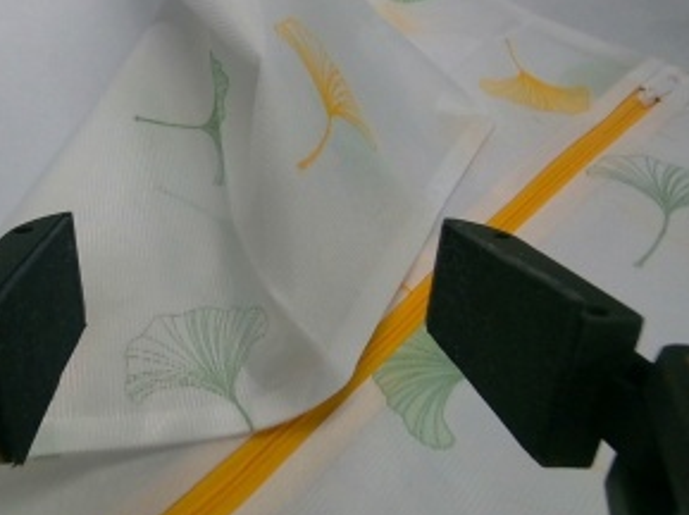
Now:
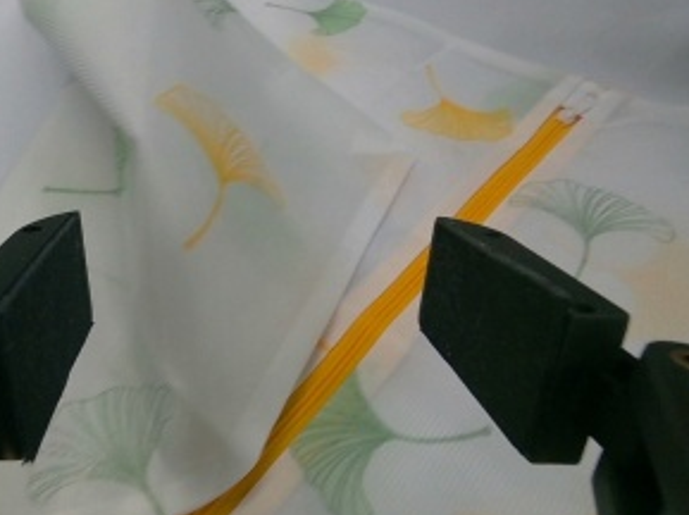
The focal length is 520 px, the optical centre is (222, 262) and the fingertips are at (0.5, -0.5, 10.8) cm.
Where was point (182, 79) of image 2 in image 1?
[294, 14]
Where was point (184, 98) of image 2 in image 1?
[297, 31]
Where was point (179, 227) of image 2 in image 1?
[295, 147]
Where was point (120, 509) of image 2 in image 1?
[211, 415]
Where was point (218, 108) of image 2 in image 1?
[322, 47]
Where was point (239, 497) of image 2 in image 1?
[325, 414]
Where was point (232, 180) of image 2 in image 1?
[336, 114]
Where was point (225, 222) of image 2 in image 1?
[331, 151]
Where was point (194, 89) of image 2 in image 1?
[304, 24]
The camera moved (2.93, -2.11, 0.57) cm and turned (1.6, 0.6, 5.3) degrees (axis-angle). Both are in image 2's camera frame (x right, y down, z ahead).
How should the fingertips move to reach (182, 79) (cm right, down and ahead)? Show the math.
Match in image 1: (294, 14)
Lens distortion: small
Without the rotation = (294, 14) rotated by (-1.6, -0.6, -5.3) degrees = (265, 27)
Shift in x = 265 - 182 = 83 px
Pixels from centre = 265 - 222 = 43 px
Depth = (focal length × move right - pixels from centre × move ahead) / shift = (520 × 2.93 - 43 × 0.57) / 83 = (1523.6 - 24.51) / 83 = 1499.09 / 83 = 18.1 cm
Right of the camera = (x - centre x) × depth / focal length = (182 - 222) × 18.1 / 520 = -1.4 cm
Down from the camera = (y - centre y) × depth / focal length = (79 - 262) × 18.1 / 520 = -6.4 cm
Offset = (right, down, depth) - fingertips = (-1.4, -6.4, 18.1) - (0.5, -0.5, 10.8) = (-1.9, -5.9, 7.3) cm
Would closing now pinch that exact spot? no
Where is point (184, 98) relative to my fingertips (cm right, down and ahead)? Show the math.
Match in image 1: (297, 31)
Lens distortion: small
Without the rotation = (297, 31) rotated by (-1.6, -0.6, -5.3) degrees = (270, 43)
Shift in x = 270 - 184 = 86 px
Pixels from centre = 270 - 222 = 48 px
Depth = (focal length × move right - pixels from centre × move ahead) / shift = (520 × 2.93 - 48 × 0.57) / 86 = (1523.6 - 27.36) / 86 = 1496.24 / 86 = 17.4 cm
Right of the camera = (x - centre x) × depth / focal length = (184 - 222) × 17.4 / 520 = -1.3 cm
Down from the camera = (y - centre y) × depth / focal length = (98 - 262) × 17.4 / 520 = -5.5 cm
Offset = (right, down, depth) - fingertips = (-1.3, -5.5, 17.4) - (0.5, -0.5, 10.8) = (-1.8, -5.0, 6.6) cm
Would closing now pinch that exact spot? no
